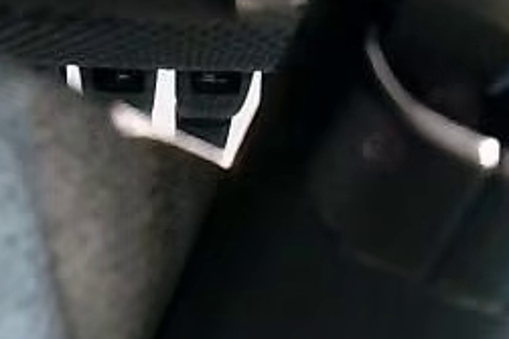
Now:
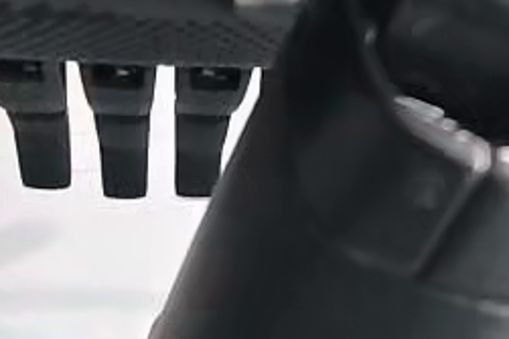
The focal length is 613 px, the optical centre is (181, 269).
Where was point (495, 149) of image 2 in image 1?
on the gripper
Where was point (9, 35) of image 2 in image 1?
on the gripper
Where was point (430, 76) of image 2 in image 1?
on the gripper
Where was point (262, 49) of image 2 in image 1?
on the gripper
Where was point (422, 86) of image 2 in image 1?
on the gripper
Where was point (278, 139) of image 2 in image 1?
on the gripper
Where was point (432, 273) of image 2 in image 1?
on the gripper
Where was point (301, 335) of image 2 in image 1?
on the gripper
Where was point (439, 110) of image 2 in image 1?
on the gripper
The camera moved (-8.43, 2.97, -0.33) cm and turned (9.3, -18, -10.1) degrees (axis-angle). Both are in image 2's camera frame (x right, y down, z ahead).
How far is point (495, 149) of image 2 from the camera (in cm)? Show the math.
Match in image 1: it moves with the camera, so can't triangulate
Depth: about 5.3 cm
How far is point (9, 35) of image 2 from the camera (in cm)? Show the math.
Match in image 1: it moves with the camera, so can't triangulate
Depth: about 7.2 cm
